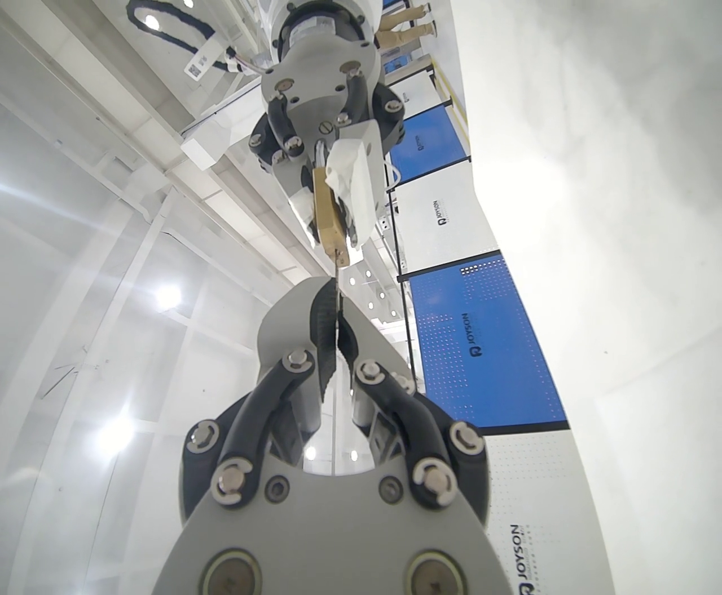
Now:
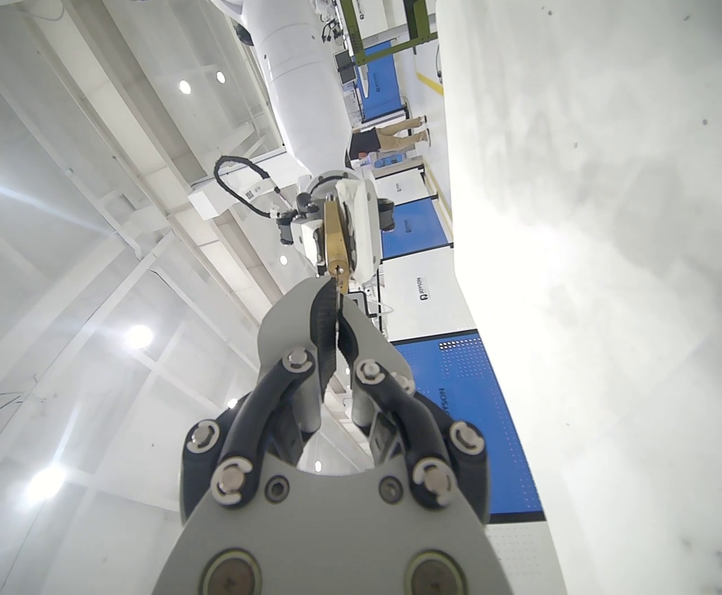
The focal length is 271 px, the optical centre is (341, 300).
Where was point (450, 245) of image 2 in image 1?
[468, 159]
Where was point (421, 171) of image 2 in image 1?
[430, 73]
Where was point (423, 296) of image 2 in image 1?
[441, 221]
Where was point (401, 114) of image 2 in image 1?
[402, 4]
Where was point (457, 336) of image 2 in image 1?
[479, 259]
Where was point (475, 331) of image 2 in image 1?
[498, 252]
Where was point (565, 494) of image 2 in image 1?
[593, 420]
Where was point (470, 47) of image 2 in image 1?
out of view
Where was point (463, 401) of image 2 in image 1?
[488, 324]
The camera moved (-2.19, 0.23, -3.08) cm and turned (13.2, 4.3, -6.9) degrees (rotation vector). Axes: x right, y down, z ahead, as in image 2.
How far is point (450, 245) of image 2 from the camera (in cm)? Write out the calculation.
Same point in image 1: (468, 159)
Lens distortion: small
With the camera's turn undone = (468, 159) rotated by (-13.2, -4.3, 6.9) degrees = (446, 247)
Disparity in x = 446 - 450 = -4 px, too small to triangulate
Depth ~ 342.2 cm
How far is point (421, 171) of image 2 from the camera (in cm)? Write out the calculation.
Same point in image 1: (430, 73)
Lens distortion: too large to triangulate
Depth ~ 503.2 cm
